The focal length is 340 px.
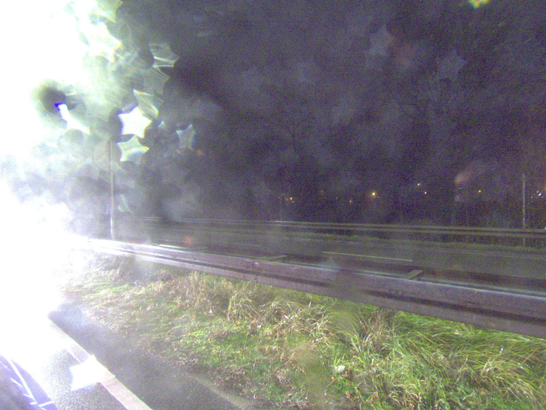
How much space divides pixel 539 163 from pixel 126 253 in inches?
510

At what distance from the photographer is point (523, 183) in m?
13.4

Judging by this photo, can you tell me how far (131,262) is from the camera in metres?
7.90

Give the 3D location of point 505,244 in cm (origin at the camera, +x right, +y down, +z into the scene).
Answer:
(840, 138, 1195)

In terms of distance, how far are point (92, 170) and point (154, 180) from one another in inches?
1033

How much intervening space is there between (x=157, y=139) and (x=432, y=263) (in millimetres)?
71840

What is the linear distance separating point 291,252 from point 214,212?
20066 millimetres

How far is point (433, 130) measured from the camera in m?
27.8

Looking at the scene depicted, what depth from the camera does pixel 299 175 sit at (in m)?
48.9

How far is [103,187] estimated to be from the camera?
57.3 m

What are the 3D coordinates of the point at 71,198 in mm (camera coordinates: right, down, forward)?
(-34767, -1118, 60657)

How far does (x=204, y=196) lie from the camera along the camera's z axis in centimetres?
3605

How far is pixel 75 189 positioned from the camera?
50.8 metres

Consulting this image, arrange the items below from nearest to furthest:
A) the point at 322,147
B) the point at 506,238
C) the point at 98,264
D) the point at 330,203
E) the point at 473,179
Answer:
1. the point at 98,264
2. the point at 506,238
3. the point at 473,179
4. the point at 330,203
5. the point at 322,147

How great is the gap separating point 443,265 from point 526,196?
5.98 meters

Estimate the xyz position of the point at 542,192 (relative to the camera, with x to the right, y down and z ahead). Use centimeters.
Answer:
(919, -41, 1122)

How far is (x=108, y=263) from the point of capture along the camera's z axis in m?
8.11

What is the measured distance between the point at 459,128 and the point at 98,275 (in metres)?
20.0

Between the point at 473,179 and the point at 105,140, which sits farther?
the point at 473,179

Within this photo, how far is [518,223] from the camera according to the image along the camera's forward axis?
40.2ft

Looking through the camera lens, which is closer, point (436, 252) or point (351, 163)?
point (436, 252)

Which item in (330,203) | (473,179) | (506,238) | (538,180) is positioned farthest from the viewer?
(330,203)
